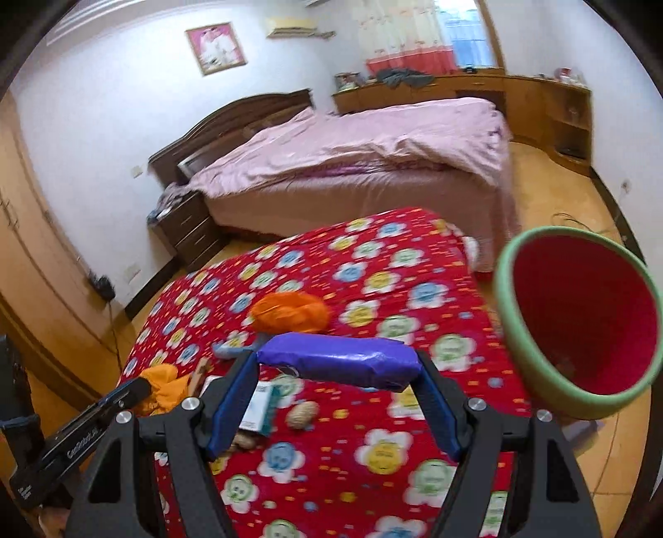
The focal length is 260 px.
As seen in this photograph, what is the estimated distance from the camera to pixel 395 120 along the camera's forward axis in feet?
4.30

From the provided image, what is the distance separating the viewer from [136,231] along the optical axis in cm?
157.8

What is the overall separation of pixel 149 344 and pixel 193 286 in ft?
0.48

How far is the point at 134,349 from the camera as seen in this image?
369 mm

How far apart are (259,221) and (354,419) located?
1443 millimetres

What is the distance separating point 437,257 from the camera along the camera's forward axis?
0.966 feet

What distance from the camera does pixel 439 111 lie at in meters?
1.25

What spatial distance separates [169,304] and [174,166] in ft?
6.30

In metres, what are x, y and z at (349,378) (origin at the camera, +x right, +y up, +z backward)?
(0.007, -0.038, -0.100)

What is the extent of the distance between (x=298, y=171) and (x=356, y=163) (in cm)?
31.9

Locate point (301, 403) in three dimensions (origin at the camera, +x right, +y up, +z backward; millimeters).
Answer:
(-27, -101, -206)

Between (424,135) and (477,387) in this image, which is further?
(424,135)

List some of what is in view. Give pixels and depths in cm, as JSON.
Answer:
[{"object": "white-green carton", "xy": [260, 406], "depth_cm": 20.2}, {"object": "walnut", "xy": [302, 414], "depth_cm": 19.7}, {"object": "round bin", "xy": [503, 282], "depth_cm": 21.4}, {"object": "purple packet", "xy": [343, 355], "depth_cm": 10.2}]

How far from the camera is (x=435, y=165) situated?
0.72m

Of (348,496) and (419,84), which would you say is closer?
(348,496)

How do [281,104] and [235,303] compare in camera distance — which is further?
[281,104]

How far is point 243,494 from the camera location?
6.21 inches

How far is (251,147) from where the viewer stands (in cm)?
189.9
